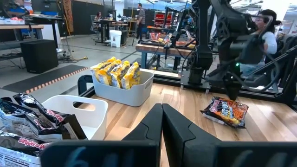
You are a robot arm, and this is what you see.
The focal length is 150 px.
> Is the person at pixel 269,28 nearer than 30 cm to the camera or not? Return JSON.
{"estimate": false}
> Checking: how far is the point at 78,31 from my camera right now? Use cm. Return JSON.
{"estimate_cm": 528.4}
> As seen in the photo, which lies farther from the camera: the point at 285,64 or the point at 118,89? Return JSON.
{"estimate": "point at 285,64"}
